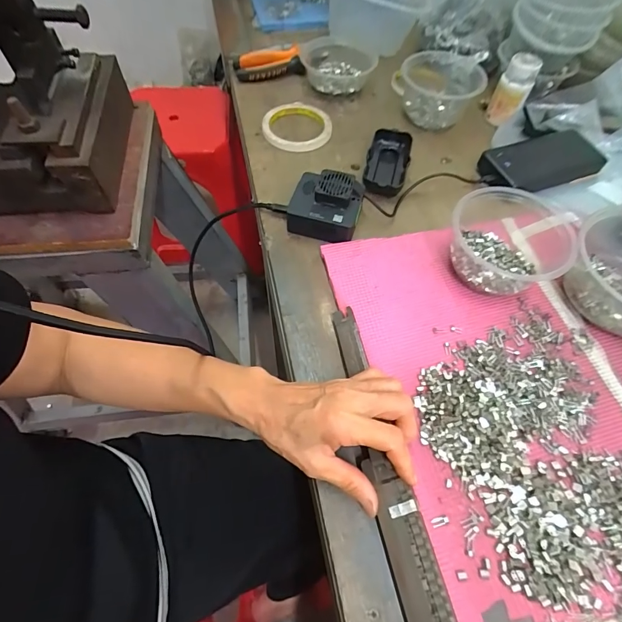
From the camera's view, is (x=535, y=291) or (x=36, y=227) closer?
(x=535, y=291)

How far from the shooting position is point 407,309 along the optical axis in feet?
1.262

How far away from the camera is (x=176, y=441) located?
515mm

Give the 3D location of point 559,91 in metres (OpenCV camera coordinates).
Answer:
(0.364, -0.322, 0.550)

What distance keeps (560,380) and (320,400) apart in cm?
23.1

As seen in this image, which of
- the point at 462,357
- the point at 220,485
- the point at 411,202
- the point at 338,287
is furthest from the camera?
the point at 220,485

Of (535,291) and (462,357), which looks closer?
(462,357)

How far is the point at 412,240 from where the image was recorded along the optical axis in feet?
1.390

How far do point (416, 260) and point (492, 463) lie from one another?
210 mm

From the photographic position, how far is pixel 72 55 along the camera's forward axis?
1.467 ft

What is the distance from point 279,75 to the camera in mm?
585

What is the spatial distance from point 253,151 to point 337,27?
1.071ft

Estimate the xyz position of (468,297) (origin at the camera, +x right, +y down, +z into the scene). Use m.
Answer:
(0.165, -0.014, 0.394)

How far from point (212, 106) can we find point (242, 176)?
0.188 m

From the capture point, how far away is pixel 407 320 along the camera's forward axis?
0.379 m

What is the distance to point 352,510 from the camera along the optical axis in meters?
0.302

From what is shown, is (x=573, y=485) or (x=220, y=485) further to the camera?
(x=220, y=485)

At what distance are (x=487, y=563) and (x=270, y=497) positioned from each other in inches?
12.76

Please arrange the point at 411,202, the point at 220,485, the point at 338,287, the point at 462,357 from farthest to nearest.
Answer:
the point at 220,485 → the point at 411,202 → the point at 338,287 → the point at 462,357

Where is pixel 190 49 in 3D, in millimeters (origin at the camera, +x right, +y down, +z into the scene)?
(-419, -907, 1304)

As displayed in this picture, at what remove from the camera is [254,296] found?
3.856 ft

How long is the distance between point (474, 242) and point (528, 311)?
0.297 ft

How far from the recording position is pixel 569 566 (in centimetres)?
27.2
